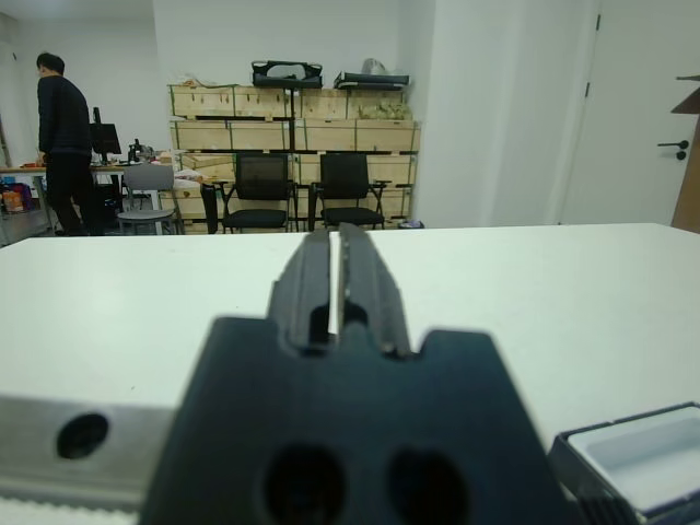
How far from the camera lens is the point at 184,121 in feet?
8.230

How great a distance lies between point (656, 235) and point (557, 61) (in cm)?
258.3

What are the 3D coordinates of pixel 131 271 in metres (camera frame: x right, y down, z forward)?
(-0.289, 0.010, 0.461)

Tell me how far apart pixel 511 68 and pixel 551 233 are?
2.468 meters

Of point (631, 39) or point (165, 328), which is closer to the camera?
point (165, 328)

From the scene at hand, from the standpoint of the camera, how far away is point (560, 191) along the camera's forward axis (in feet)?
9.059

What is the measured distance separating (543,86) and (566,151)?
0.560 meters

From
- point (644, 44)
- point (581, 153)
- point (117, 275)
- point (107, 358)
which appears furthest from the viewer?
point (581, 153)

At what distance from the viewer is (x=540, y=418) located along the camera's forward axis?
8.61 inches

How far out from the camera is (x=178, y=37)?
267.8 centimetres

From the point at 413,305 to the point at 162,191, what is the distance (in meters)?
2.630

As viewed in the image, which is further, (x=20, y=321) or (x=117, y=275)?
(x=117, y=275)

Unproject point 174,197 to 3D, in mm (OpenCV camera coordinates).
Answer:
(-1204, -507, 2434)

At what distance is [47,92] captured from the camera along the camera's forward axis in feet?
6.769

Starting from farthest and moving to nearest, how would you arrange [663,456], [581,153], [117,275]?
[581,153] → [117,275] → [663,456]

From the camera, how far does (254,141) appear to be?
2589mm

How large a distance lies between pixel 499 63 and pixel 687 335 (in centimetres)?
278.3

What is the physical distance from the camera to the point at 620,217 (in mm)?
2273

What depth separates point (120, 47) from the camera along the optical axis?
310.6 centimetres

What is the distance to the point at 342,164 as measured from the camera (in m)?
2.526

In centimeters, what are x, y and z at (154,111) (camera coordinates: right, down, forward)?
(-183.6, -157.5, 329.2)

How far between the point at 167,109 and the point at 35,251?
238.2 cm

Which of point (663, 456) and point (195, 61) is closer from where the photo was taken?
point (663, 456)
